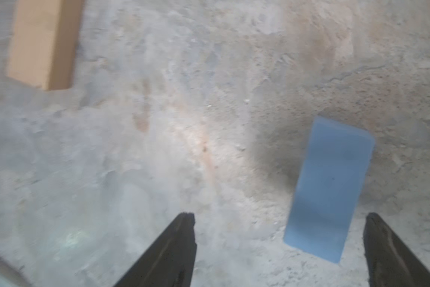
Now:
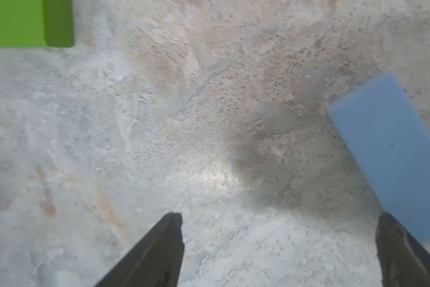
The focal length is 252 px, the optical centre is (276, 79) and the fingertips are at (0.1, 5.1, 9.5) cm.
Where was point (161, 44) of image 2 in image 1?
[322, 18]
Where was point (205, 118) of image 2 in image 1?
[339, 103]
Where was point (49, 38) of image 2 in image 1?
out of view
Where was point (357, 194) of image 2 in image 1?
out of view
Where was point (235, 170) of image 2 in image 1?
[348, 161]
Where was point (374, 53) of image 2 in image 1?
out of view
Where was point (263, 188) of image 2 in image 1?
[369, 187]
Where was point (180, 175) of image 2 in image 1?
[291, 144]
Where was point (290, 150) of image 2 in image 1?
[410, 164]
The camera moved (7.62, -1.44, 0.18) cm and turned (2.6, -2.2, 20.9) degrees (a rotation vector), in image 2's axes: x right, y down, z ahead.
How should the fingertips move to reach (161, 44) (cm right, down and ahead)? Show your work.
Same point in image 1: (322, 18)
Lens distortion: small
With the camera's turn undone = (322, 18) rotated by (-2.6, 2.2, -20.9) degrees = (309, 15)
Parallax in x = 309 - 161 = 148 px
Pixels from centre = 309 - 276 = 33 px
Depth = (focal length * move right - pixels from centre * move ahead) / parallax = (252 * 7.62 - 33 * 0.18) / 148 = (1920.24 - 5.94) / 148 = 1914.3 / 148 = 12.9 cm
Right of the camera = (x - centre x) * depth / focal length = (161 - 276) * 12.9 / 252 = -5.9 cm
Down from the camera = (y - centre y) * depth / focal length = (44 - 79) * 12.9 / 252 = -1.8 cm
From the fingertips = (right, down, depth) - fingertips = (-5.9, -1.8, 12.9) - (0.1, 5.1, 9.5) = (-6.0, -6.9, 3.4) cm
Between the fingers? no
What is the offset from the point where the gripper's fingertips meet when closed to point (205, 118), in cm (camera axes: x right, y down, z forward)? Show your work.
Same point in image 1: (339, 103)
Lens distortion: small
With the camera's turn undone = (339, 103) rotated by (-2.6, 2.2, -20.9) degrees = (356, 88)
Parallax in x = 356 - 205 = 151 px
Pixels from centre = 356 - 276 = 80 px
Depth = (focal length * move right - pixels from centre * move ahead) / parallax = (252 * 7.62 - 80 * 0.18) / 151 = (1920.24 - 14.4) / 151 = 1905.84 / 151 = 12.6 cm
Right of the camera: about -3.5 cm
Down from the camera: about 1.8 cm
From the fingertips = (right, down, depth) - fingertips = (-3.5, 1.8, 12.6) - (0.1, 5.1, 9.5) = (-3.6, -3.3, 3.1) cm
Between the fingers? no
